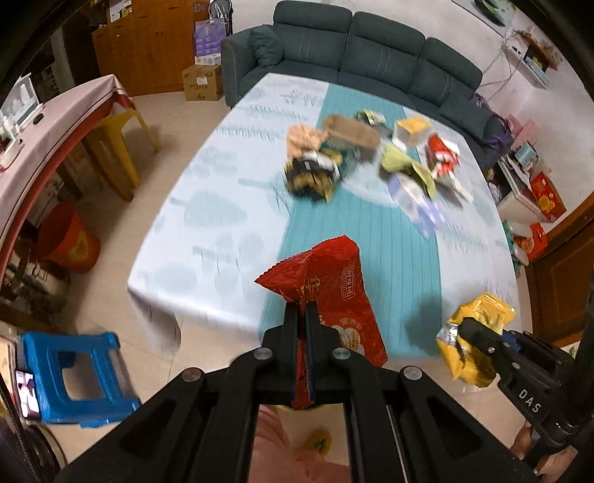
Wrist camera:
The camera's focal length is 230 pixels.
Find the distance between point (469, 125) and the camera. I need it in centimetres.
approx. 108.0 centimetres
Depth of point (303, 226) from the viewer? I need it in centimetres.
approx. 28.9 centimetres
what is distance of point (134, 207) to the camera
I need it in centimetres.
approx. 102.3 centimetres
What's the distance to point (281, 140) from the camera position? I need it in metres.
approx. 0.366 metres
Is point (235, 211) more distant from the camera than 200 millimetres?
yes
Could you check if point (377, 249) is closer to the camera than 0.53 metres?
yes
